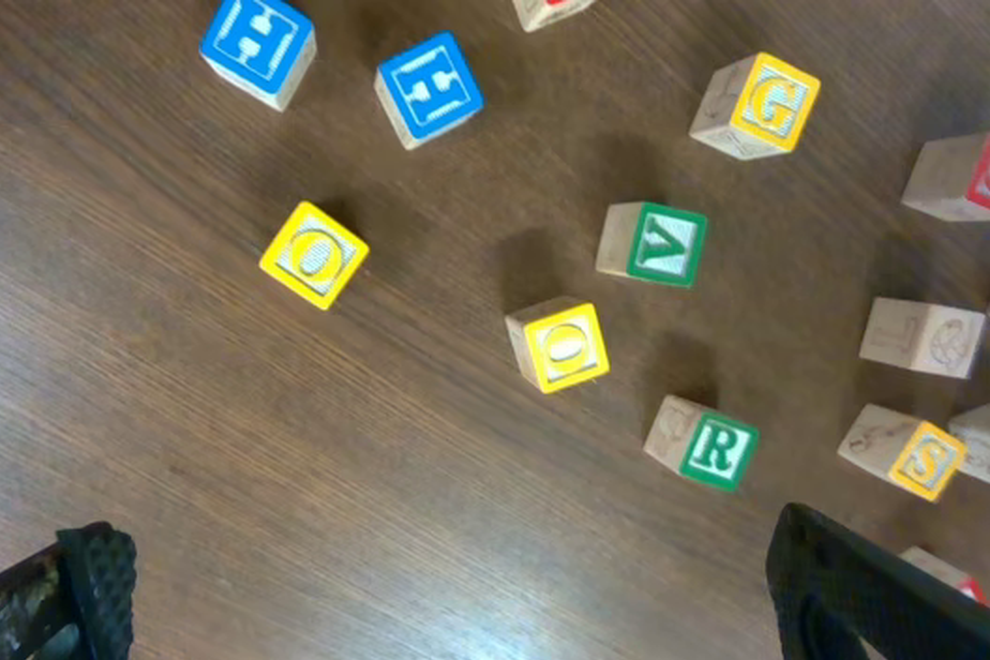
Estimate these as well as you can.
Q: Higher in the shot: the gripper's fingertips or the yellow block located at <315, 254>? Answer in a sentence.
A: The yellow block located at <315, 254> is higher in the shot.
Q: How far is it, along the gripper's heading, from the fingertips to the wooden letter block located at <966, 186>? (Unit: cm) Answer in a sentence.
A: The forward offset of the wooden letter block located at <966, 186> from the gripper's fingertips along the tool axis is 19.3 cm.
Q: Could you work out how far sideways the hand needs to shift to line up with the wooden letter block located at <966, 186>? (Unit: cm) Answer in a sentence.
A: Taken left-right from the claw, the wooden letter block located at <966, 186> is located 23.2 cm right.
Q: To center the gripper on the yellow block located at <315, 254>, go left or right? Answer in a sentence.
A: To center on the yellow block located at <315, 254>, the arm must translate left.
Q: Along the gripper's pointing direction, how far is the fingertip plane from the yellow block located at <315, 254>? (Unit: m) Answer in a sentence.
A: Measured along the approach axis, the fingertips are short of the yellow block located at <315, 254> by 0.148 m.
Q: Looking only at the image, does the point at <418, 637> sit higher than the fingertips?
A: No.
